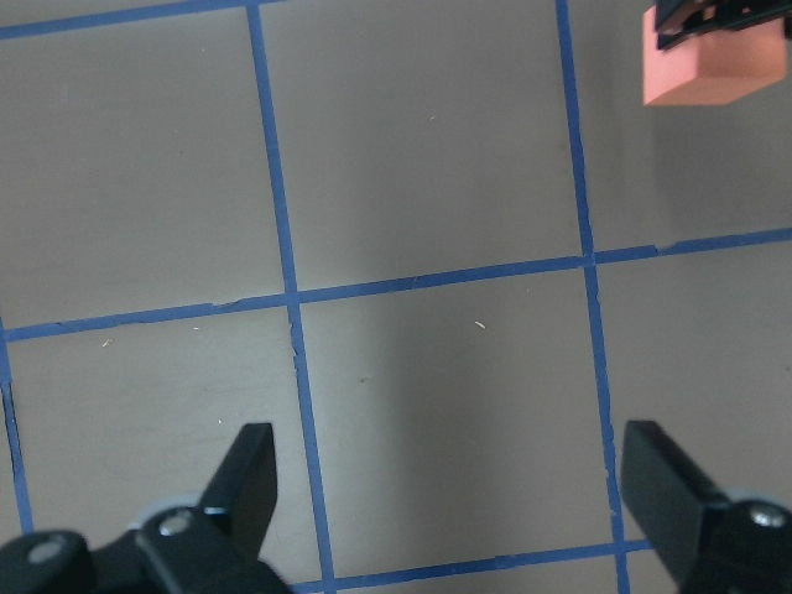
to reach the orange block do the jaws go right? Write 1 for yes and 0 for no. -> 1
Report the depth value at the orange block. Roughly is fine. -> approximately 0.31 m
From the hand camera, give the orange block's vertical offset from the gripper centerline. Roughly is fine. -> 0.13 m up
